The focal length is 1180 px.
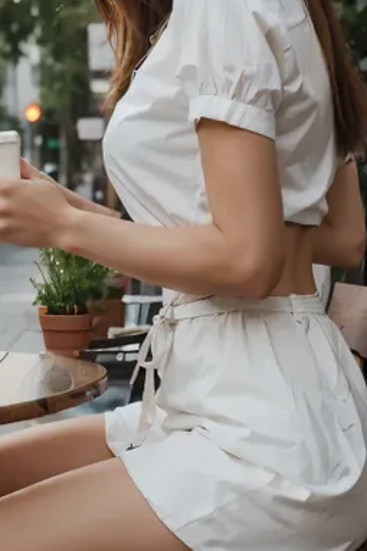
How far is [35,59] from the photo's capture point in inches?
995

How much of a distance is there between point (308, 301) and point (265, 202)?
23 centimetres

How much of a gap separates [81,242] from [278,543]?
0.44 m

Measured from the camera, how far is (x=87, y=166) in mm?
29351

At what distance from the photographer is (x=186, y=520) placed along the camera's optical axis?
1.44 m

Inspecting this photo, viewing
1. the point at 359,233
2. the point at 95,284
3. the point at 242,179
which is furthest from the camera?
the point at 95,284

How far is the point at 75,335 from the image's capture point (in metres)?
3.82

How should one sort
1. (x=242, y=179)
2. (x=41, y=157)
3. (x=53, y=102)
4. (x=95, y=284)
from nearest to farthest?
(x=242, y=179)
(x=95, y=284)
(x=53, y=102)
(x=41, y=157)

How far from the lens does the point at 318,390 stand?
59.9 inches

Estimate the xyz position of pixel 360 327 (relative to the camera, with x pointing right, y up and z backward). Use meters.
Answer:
(0.32, -0.09, -2.15)

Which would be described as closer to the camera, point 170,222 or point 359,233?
point 170,222

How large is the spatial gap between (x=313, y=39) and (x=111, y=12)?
0.52 metres

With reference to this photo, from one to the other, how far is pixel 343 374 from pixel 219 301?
7.5 inches

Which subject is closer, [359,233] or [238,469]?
[238,469]

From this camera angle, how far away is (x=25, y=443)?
1823 mm

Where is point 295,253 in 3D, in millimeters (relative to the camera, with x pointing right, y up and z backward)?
(151, 29, -1599)

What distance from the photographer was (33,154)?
141 feet

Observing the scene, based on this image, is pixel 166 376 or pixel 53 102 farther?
pixel 53 102

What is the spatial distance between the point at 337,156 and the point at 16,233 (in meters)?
0.51

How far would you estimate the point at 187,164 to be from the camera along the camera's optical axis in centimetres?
154

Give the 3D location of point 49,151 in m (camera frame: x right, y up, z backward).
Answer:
(-4.89, 4.52, -42.94)

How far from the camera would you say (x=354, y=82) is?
1.67 meters

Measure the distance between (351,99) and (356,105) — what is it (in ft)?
0.05
